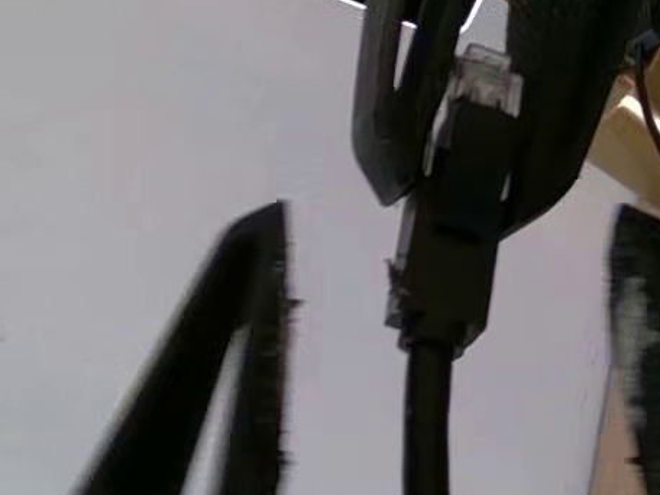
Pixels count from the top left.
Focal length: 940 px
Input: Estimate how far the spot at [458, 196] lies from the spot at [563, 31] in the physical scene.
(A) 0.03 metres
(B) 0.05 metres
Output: A
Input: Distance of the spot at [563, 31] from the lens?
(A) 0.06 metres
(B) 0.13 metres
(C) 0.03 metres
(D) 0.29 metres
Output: B
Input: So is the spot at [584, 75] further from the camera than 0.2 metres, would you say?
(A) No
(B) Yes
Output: A
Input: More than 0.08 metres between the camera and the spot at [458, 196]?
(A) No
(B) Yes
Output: B
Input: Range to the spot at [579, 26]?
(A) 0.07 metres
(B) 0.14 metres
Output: B
